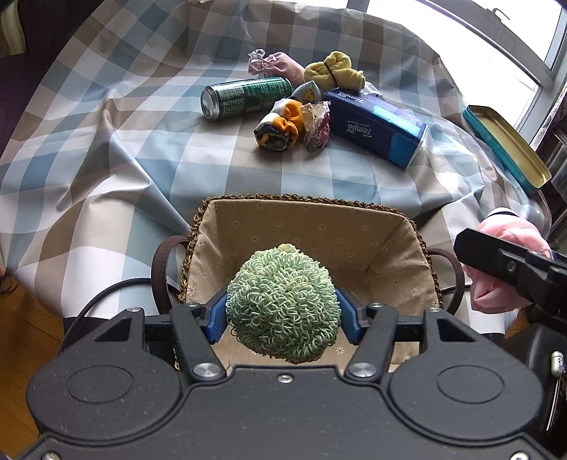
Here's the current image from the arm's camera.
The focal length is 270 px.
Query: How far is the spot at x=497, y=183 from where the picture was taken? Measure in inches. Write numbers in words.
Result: Fifteen inches.
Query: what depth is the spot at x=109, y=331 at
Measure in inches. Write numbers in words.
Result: Three inches.
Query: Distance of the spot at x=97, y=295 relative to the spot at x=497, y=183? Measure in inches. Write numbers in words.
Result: Twenty-four inches.
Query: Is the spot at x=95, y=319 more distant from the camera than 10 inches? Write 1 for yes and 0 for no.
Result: 0
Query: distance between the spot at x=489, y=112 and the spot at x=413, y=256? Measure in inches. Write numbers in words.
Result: Twenty-eight inches.
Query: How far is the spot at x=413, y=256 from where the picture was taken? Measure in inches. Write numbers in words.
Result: Ten inches.
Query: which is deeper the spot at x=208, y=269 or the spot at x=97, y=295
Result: The spot at x=208, y=269.
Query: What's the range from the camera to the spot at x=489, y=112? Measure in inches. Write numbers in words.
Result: Twenty-three inches.
